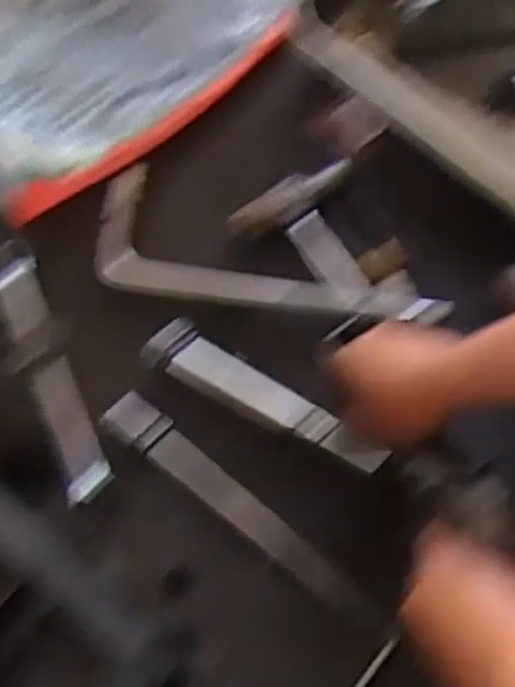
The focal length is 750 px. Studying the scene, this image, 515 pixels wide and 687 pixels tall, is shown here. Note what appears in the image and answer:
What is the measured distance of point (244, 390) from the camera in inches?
25.12

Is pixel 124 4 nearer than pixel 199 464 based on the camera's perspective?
No

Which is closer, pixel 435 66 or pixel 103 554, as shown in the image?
pixel 103 554

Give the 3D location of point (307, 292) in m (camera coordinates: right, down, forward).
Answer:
(0.045, -0.044, 0.653)

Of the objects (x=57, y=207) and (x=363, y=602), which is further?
(x=57, y=207)

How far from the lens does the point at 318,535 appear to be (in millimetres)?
594

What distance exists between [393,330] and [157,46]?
17.61 inches

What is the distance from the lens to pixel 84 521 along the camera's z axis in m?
0.633

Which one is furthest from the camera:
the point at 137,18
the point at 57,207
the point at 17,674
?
the point at 137,18

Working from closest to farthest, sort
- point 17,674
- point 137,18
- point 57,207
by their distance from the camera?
point 17,674 < point 57,207 < point 137,18

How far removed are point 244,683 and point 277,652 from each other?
0.111ft

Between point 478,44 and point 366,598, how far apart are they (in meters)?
0.563

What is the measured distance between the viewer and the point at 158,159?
2.422 feet

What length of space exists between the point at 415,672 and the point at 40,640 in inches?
11.47

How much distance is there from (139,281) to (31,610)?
0.289 metres

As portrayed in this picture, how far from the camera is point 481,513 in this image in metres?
0.527

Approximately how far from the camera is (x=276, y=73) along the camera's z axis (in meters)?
0.721

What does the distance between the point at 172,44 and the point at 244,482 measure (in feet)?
1.528

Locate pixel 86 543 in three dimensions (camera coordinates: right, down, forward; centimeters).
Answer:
(-13.9, 16.5, 62.8)

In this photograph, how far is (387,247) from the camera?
2.191 feet

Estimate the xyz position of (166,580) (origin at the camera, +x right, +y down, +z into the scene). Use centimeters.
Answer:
(-7.3, 19.4, 61.1)

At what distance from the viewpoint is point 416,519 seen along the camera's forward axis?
1.883 ft

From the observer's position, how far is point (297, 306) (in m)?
0.652
